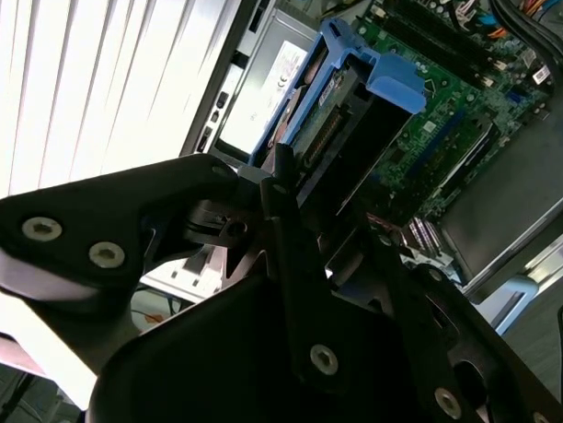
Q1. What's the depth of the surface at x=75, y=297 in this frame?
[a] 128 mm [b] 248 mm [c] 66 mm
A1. [c]

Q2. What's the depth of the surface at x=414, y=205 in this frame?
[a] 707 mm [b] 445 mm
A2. [b]

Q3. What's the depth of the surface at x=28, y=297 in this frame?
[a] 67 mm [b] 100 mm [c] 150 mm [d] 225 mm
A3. [a]

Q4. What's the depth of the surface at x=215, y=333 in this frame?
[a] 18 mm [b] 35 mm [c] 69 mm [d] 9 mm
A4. [c]

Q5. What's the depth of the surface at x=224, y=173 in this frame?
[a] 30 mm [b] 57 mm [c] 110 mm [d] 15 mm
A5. [c]

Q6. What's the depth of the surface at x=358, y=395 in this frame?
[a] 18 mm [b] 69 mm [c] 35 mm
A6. [b]

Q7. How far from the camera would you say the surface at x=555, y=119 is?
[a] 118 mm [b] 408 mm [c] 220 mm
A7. [b]

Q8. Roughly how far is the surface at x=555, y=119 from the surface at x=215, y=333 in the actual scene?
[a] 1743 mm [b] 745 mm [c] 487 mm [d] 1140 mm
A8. [c]

